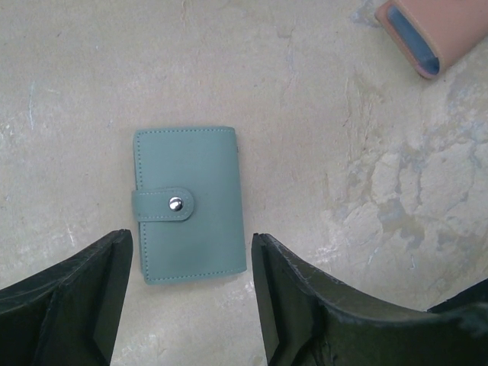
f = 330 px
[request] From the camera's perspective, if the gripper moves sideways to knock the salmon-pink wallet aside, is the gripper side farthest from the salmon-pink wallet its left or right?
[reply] left
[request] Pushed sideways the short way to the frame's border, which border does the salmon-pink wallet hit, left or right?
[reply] right
